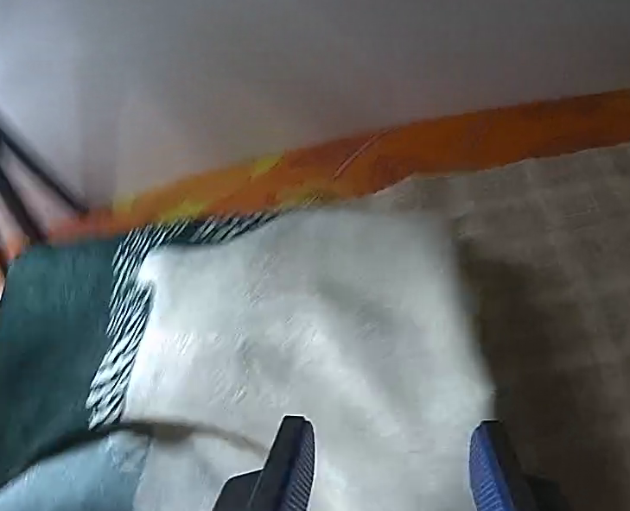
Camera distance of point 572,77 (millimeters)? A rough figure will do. 351 millimetres
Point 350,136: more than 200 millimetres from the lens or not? yep
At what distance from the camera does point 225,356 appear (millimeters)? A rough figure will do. 217 millimetres
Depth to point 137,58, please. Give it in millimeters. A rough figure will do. 359 millimetres
